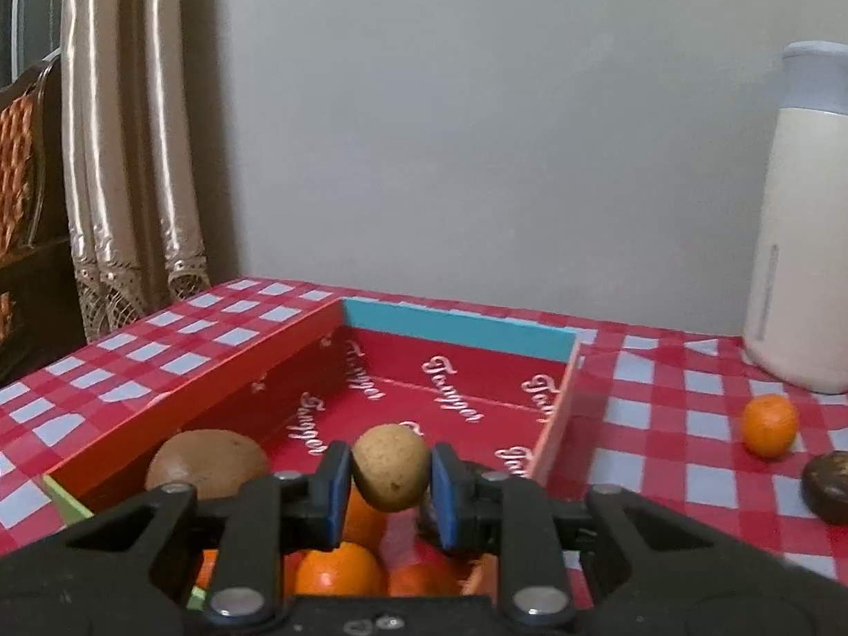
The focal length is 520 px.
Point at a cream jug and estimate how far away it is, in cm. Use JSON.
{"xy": [825, 222], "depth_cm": 26.0}
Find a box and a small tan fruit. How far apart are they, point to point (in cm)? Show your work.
Box: at (458, 329), depth ≈ 32.7 cm
Small tan fruit: at (392, 465), depth ≈ 12.2 cm
Difference in the image plane ≈ 5.5 cm
Depth difference = 32.7 - 12.2 = 20.5 cm
Total distance = sqrt(difference in the image plane^2 + depth difference^2) = sqrt(5.5^2 + 20.5^2) = 21.2 cm
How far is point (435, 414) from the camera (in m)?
0.316
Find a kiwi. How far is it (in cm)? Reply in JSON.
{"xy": [206, 463], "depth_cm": 20.5}
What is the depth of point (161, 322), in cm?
49.9
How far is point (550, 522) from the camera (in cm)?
7.7
